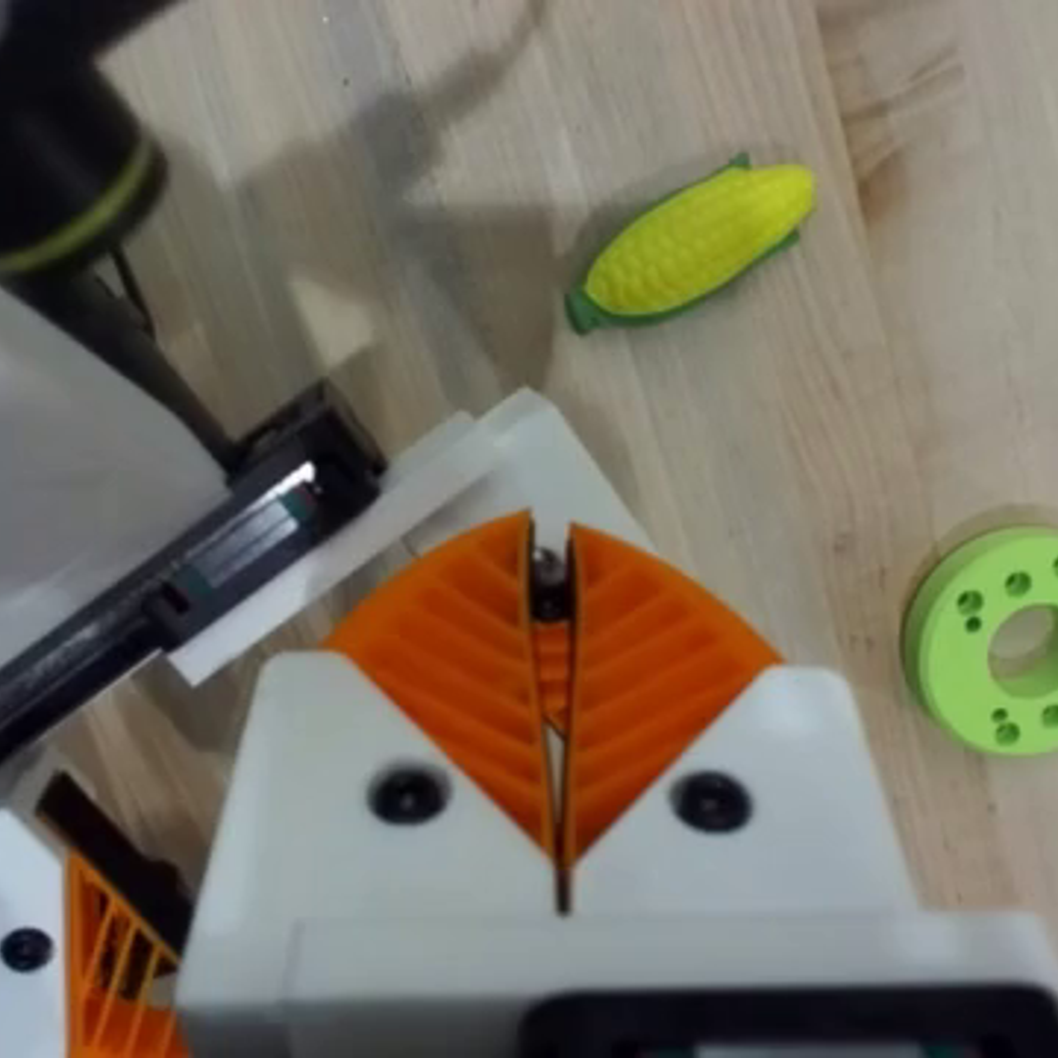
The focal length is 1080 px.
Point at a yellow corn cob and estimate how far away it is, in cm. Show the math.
Location: (703, 236)
Edge pixels: (571, 313), (811, 176)
Size in the image = √((811 - 571)² + (313 - 176)²) = 276 px
True size ≈ 9.1 cm
Distance from the camera = focal length · true size / size in the image = 1080 · 9.1 / 276 = 35.6 cm
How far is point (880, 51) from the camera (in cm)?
36.6
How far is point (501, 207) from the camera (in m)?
0.367
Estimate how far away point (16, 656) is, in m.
0.194
